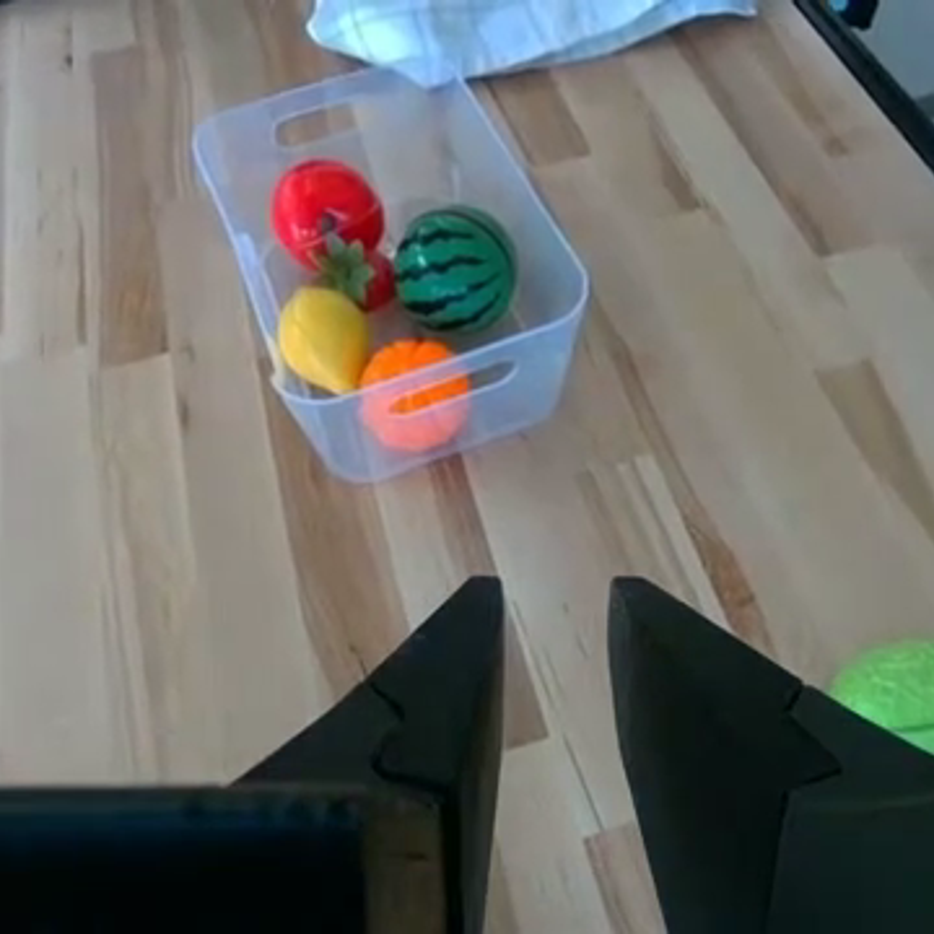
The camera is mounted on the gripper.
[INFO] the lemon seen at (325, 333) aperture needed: 0.045 m
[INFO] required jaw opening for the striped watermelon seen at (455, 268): 0.058 m
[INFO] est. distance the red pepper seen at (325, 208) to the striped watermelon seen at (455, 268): 0.085 m
